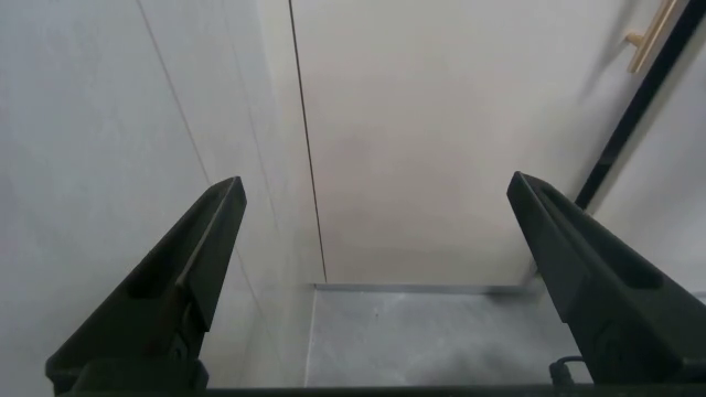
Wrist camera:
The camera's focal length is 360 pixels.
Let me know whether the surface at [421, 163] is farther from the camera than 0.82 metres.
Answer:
no
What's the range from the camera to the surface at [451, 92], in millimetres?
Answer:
about 432 millimetres
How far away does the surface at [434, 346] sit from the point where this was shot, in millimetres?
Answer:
about 721 millimetres
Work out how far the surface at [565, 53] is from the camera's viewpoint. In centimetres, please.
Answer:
about 39.6 centimetres
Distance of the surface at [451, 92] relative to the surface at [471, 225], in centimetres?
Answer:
about 24.7 centimetres
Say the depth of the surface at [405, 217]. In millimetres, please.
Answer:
about 587 millimetres
